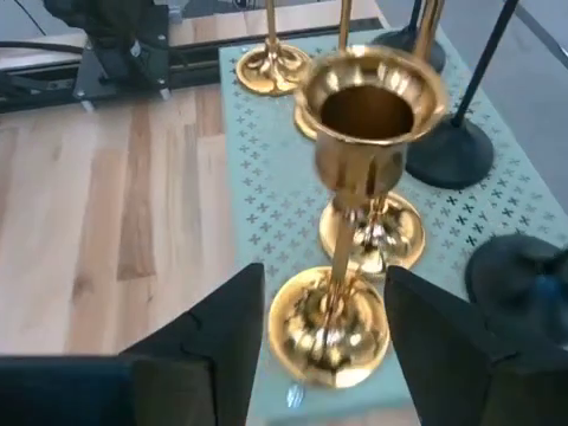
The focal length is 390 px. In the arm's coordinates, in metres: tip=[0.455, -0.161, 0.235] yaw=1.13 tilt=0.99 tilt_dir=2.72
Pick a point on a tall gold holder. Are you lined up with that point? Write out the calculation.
Tall gold holder: pixel (271, 66)
Going straight down, the gripper lands at: (314, 374)
Gap right in the picture: about -0.029 m
Gap up in the picture: about 0.246 m
Picture right, in the arm's axes = (cos(yaw), sin(yaw)) = (cos(1.13), sin(1.13)) = (0.427, 0.904)
Picture up, in the arm's axes = (-sin(yaw), cos(yaw)) = (-0.904, 0.427)
Move = gap right * picture right + gap up * picture up = -0.029 * (0.427, 0.904) + 0.246 * (-0.904, 0.427) = (-0.235, 0.079) m
Target = tip + move = (0.455, -0.161) + (-0.235, 0.079) = (0.220, -0.082) m
Distance to move = sqrt((-0.235)^2 + 0.079^2) = 0.248 m
Lined up (within 0.02 m)? 0.248 >= 0.02, so no
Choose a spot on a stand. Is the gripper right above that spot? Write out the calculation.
Stand: pixel (450, 157)
Going straight down, the gripper lands at: (314, 374)
Gap right in the picture: about 0.097 m
Gap up in the picture: about 0.137 m
Picture right, in the arm's axes = (cos(yaw), sin(yaw)) = (cos(1.13), sin(1.13)) = (0.427, 0.904)
Picture up, in the arm's axes = (-sin(yaw), cos(yaw)) = (-0.904, 0.427)
Move = gap right * picture right + gap up * picture up = 0.097 * (0.427, 0.904) + 0.137 * (-0.904, 0.427) = (-0.082, 0.146) m
Target = tip + move = (0.455, -0.161) + (-0.082, 0.146) = (0.373, -0.015) m
Distance to move = sqrt((-0.082)^2 + 0.146^2) = 0.167 m
Lined up (within 0.02 m)? 0.167 >= 0.02, so no
